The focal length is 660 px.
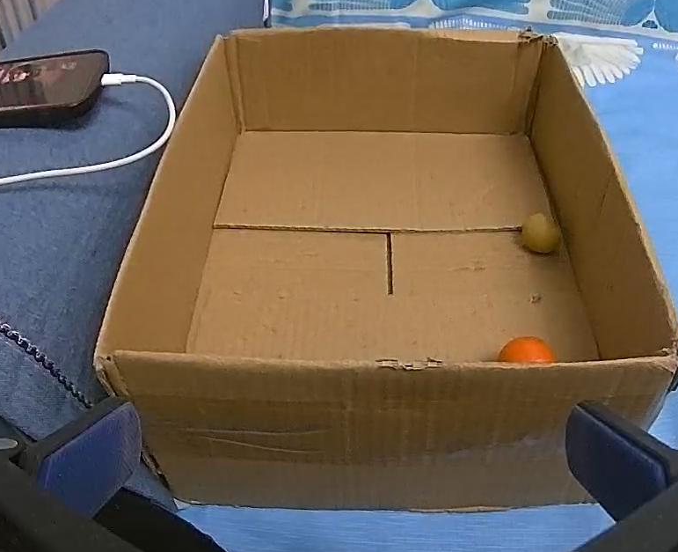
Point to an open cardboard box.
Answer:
[375, 408]

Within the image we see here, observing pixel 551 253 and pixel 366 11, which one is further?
pixel 366 11

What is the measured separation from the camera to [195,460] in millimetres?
340

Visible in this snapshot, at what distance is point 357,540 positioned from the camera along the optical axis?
0.362 m

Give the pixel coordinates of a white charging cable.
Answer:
(23, 178)

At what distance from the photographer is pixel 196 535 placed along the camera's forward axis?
0.348 m

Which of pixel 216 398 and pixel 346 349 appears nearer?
pixel 216 398

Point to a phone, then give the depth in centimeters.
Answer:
(2, 93), 38.9 centimeters

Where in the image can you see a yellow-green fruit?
(540, 232)

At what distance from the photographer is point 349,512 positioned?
0.373m

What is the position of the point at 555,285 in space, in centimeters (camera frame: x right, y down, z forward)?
(15.3, 0.8, 44.8)

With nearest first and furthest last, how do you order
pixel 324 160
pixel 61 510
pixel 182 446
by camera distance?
pixel 61 510 < pixel 182 446 < pixel 324 160

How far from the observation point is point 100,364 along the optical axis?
0.289m

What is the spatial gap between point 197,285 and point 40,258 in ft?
0.468

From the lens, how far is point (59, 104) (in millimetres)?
377

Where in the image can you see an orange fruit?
[525,351]

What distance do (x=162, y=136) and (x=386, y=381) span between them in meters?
0.207

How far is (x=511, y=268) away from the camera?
0.463 m

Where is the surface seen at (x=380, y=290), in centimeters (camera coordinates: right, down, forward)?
(2.9, 1.0, 45.8)

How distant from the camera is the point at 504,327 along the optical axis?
1.405 feet

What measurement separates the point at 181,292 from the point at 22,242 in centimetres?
11.8

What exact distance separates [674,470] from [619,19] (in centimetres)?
79.5
